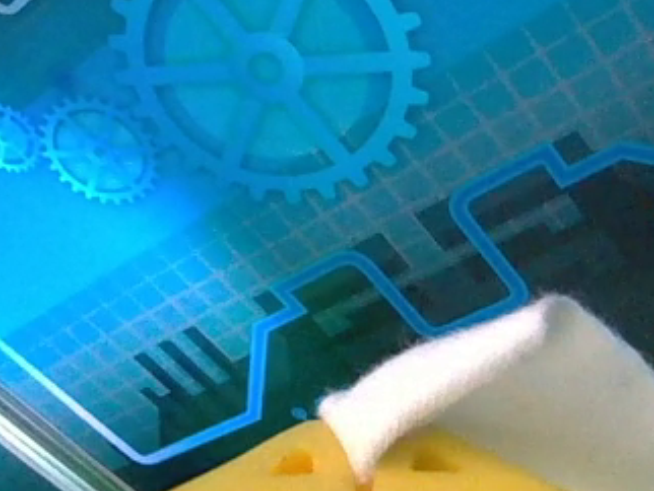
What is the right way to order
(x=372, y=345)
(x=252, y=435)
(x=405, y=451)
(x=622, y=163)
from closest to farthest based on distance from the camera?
1. (x=405, y=451)
2. (x=622, y=163)
3. (x=372, y=345)
4. (x=252, y=435)

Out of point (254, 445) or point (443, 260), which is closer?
point (443, 260)

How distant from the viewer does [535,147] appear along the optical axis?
688 mm

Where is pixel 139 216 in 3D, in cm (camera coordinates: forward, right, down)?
(83.1, -19.4, -3.1)

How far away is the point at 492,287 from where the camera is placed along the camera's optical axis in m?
0.794

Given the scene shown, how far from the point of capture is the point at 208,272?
2.825ft

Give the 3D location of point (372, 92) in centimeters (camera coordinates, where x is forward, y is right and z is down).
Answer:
(68.7, 4.0, -13.4)

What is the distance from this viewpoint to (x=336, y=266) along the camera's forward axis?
2.687ft

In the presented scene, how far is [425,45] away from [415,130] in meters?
0.084

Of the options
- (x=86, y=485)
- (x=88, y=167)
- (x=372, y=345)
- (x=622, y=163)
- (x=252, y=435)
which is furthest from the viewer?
(x=86, y=485)

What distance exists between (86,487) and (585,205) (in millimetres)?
763

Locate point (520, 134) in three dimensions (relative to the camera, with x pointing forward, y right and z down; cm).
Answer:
(68.3, 16.9, -9.7)

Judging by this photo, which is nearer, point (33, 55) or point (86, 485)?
point (33, 55)

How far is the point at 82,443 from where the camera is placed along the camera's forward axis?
109.9 centimetres

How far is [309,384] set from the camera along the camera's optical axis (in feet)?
3.064

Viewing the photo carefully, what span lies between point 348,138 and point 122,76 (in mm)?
216

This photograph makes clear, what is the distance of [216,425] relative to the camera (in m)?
1.015

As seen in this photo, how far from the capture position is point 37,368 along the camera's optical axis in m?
1.018

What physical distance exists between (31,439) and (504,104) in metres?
0.755

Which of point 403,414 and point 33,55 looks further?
point 33,55

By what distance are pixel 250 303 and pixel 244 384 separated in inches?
5.11

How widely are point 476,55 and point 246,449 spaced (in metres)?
0.607

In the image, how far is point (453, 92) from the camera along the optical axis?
26.43 inches
